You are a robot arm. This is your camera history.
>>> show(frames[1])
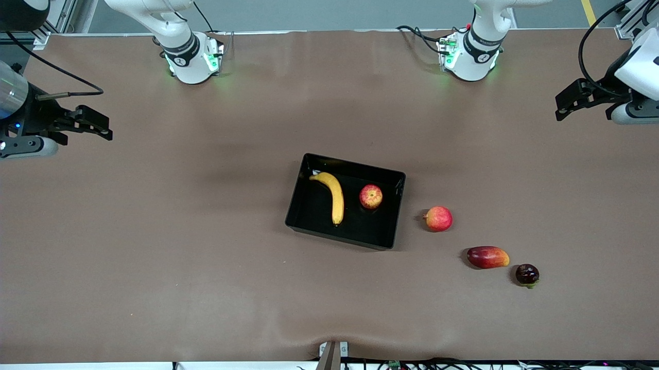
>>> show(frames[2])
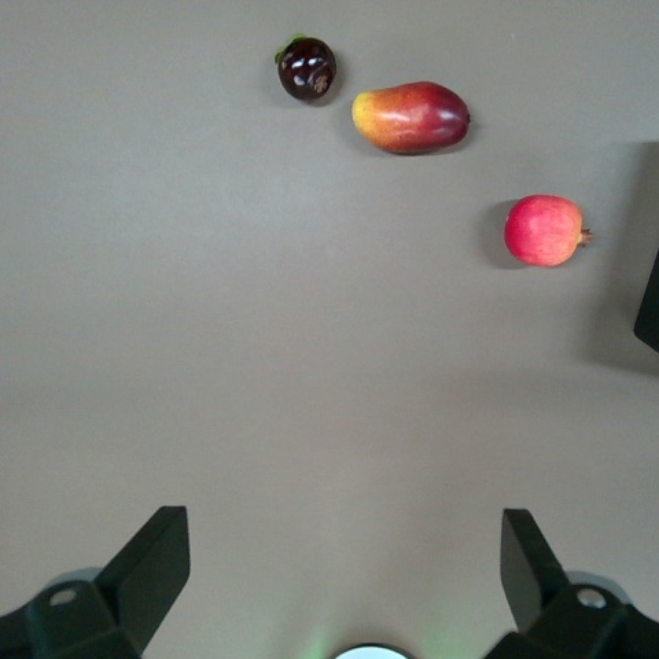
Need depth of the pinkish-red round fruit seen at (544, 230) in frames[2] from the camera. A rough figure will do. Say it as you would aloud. Fifty-three centimetres
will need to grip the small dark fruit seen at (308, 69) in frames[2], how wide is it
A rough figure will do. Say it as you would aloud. Six centimetres
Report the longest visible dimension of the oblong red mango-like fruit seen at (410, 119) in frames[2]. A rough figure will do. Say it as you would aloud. Twelve centimetres
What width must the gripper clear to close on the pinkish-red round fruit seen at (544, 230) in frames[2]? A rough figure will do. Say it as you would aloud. Eight centimetres
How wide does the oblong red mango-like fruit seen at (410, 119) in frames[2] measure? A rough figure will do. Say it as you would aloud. Seven centimetres
